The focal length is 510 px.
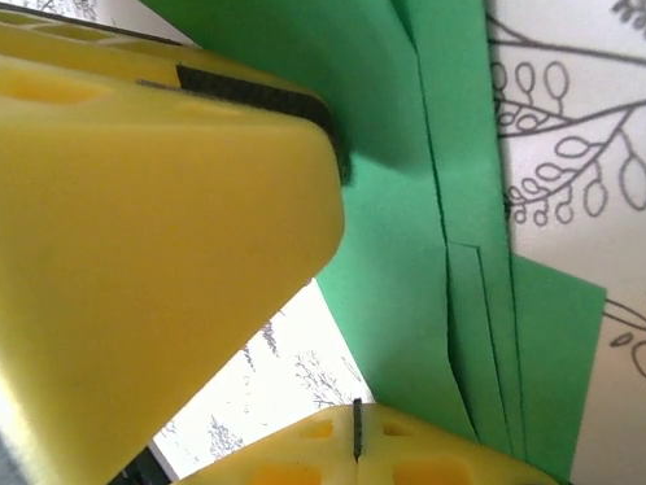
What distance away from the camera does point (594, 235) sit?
48mm

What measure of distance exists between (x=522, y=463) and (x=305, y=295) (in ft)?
0.16

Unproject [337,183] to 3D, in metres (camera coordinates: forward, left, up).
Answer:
(0.058, -0.002, 0.007)

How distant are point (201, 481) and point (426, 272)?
4.0 cm

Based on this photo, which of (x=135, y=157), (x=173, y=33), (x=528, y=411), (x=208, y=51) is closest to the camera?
(x=135, y=157)

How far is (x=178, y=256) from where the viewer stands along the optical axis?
1.78 inches

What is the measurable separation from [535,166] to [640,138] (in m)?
0.01

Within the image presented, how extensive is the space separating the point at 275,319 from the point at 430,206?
6.1cm

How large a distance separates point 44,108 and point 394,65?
0.04 meters

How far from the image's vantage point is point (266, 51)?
0.245 feet

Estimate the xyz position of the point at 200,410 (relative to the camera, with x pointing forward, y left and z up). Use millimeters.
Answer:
(205, 48, -67)

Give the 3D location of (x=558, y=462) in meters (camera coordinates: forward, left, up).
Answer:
(0.062, -0.030, -0.028)

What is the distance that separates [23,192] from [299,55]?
0.146 ft

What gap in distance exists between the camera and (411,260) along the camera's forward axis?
0.07 m

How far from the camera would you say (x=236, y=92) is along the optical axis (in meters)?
0.07

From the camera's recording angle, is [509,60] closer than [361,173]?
Yes

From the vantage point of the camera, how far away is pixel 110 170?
40 millimetres

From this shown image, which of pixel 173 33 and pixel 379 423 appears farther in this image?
pixel 173 33

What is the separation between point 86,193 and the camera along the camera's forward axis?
1.53 inches

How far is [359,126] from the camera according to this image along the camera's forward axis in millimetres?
67

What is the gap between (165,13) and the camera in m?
0.08

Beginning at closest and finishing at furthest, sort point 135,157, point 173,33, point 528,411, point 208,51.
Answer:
point 135,157, point 528,411, point 208,51, point 173,33

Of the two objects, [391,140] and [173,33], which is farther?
[173,33]
